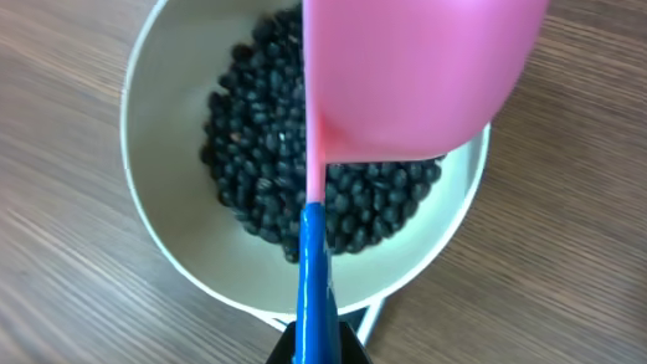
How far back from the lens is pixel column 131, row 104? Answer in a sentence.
From the lens, pixel column 131, row 104 is about 7.8 inches away.
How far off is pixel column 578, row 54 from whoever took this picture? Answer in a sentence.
From the lens, pixel column 578, row 54 is about 8.8 inches away.
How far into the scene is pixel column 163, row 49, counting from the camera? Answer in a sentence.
The distance from the camera to pixel column 163, row 49 comes out to 8.0 inches.
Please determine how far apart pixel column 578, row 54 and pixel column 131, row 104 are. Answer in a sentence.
From pixel column 578, row 54 to pixel column 131, row 104 it is 9.5 inches.
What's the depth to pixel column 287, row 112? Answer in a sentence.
The distance between the lens and pixel column 287, row 112 is 8.9 inches.
